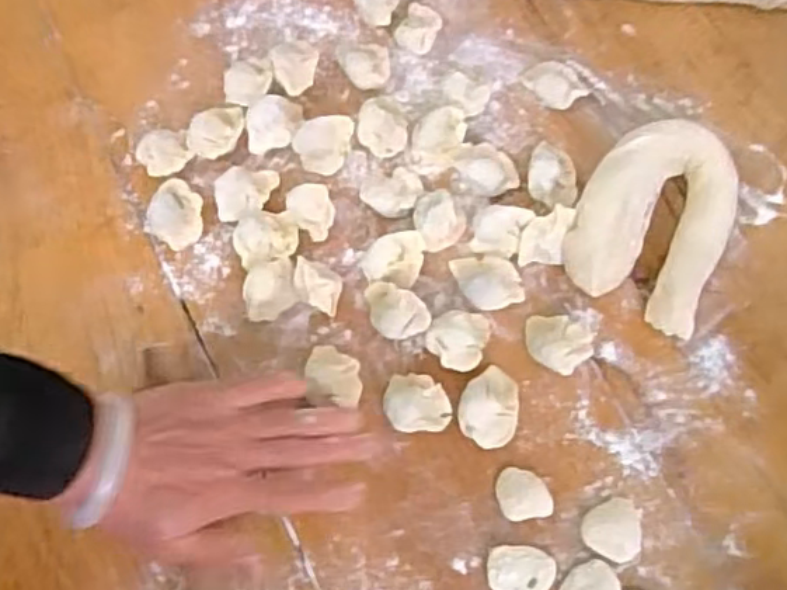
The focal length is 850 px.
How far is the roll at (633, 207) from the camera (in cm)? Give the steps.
Opposite edges: (717, 135), (644, 320)
Real size ≈ 13.3 cm
Apparent size = √((717 − 644)² + (320 − 135)²) = 199 px
Distance = focal length × real size / apparent size = 850 × 13.3 / 199 = 56.8 cm
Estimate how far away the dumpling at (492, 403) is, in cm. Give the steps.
Opposite edges: (490, 365), (490, 452)
Real size ≈ 5.4 cm
Apparent size = 452 − 365 = 87 px
Distance = focal length × real size / apparent size = 850 × 5.4 / 87 = 52.8 cm
